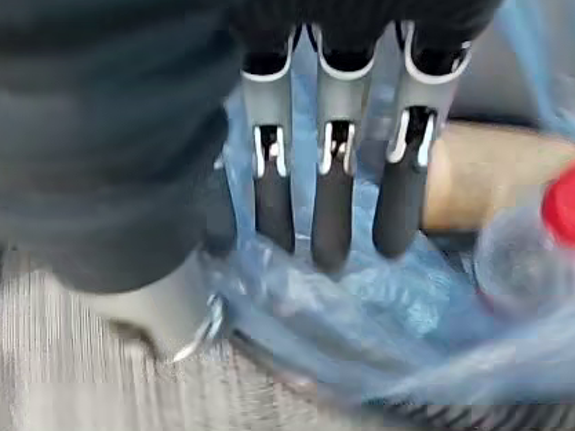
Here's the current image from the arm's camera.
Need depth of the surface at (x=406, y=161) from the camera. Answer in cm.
roughly 15.0 centimeters
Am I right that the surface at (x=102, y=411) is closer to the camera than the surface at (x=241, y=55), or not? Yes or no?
no
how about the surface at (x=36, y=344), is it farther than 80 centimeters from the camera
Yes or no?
no
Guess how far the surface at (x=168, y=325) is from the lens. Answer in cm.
roughly 18.0 centimeters
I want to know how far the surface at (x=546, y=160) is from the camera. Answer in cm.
roughly 20.6 centimeters
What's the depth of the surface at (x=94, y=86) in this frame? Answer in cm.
roughly 6.7 centimeters
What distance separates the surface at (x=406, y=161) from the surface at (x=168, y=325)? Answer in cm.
roughly 11.5 centimeters
